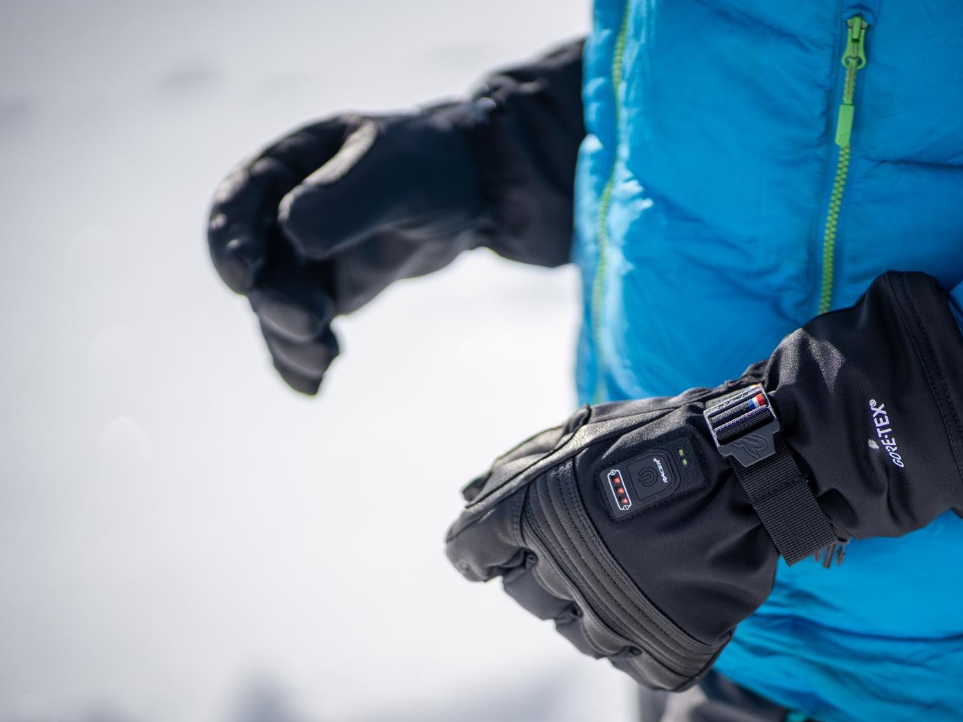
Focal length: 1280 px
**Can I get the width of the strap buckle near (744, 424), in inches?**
I'd say 1.3in.

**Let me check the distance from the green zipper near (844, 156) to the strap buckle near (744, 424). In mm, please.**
Approximately 153mm.

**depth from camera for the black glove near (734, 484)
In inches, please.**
Roughly 25.3in.

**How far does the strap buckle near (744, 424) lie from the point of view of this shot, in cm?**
Depth: 62.5cm.

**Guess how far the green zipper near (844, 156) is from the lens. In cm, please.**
That's 66.3cm.

